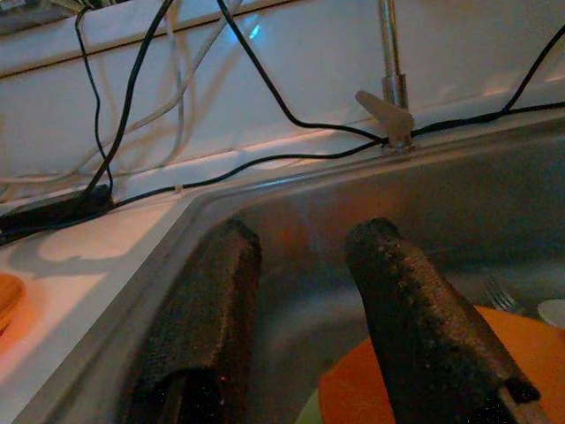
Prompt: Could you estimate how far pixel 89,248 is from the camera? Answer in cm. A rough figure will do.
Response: 37 cm

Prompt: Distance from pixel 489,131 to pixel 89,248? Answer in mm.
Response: 474 mm

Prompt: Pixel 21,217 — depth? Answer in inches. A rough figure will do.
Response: 18 in

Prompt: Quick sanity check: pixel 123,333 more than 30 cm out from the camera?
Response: Nope

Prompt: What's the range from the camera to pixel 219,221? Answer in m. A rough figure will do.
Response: 0.37 m

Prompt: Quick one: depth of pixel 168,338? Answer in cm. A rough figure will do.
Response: 6 cm

